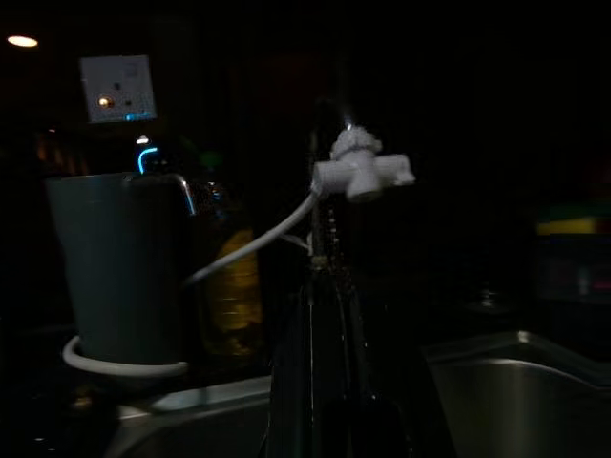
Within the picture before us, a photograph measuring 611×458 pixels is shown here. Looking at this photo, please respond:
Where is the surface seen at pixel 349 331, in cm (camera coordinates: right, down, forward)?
(0.9, 2.2, 7.7)

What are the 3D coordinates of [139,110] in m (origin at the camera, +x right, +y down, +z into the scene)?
(-0.211, -0.141, 0.494)

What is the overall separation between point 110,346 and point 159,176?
0.645ft

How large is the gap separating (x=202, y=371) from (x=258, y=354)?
2.78 inches

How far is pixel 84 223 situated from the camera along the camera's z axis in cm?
39.3

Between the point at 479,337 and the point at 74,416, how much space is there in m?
0.478

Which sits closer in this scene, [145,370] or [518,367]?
[145,370]

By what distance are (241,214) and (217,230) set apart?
39 millimetres

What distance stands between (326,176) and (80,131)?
0.346 m

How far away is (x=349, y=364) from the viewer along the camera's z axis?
7.1cm

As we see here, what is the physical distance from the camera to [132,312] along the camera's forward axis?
41.5 cm

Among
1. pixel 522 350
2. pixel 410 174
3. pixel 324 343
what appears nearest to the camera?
pixel 324 343

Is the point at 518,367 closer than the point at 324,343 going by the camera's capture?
No

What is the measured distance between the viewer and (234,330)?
505mm

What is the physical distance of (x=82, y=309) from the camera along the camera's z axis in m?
0.414

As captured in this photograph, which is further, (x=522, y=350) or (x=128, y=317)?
(x=522, y=350)

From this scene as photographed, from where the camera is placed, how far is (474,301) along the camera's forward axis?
562 mm

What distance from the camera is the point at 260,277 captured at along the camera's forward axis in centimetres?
51.0

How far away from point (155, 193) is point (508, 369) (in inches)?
18.25

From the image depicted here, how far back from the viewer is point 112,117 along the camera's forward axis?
489 mm

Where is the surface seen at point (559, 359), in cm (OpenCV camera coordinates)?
(30.4, 16.6, 45.3)

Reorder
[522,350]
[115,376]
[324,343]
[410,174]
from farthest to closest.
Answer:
[522,350]
[115,376]
[410,174]
[324,343]

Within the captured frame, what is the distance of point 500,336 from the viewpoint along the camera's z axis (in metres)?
0.502
